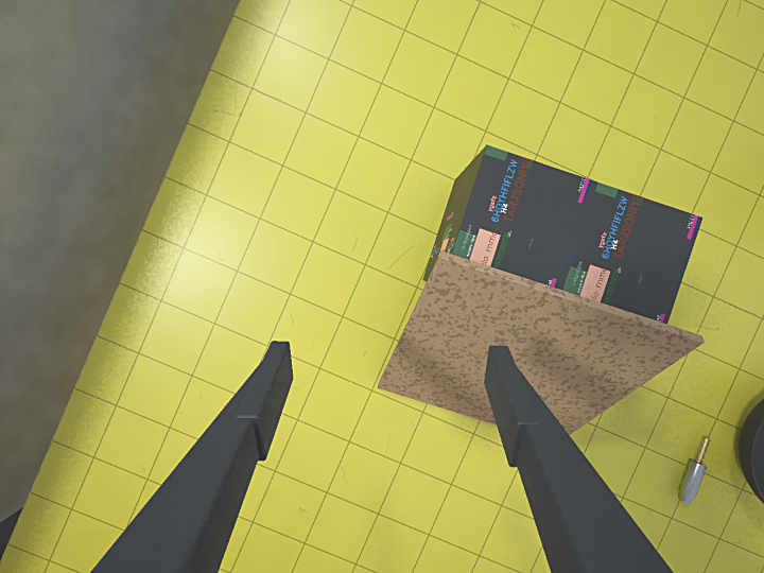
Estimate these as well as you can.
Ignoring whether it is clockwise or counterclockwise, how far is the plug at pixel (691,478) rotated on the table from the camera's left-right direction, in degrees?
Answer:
71 degrees
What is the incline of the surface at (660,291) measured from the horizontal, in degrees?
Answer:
0 degrees
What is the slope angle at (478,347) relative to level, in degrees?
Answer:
45 degrees
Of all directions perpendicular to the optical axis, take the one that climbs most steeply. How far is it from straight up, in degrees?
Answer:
88 degrees
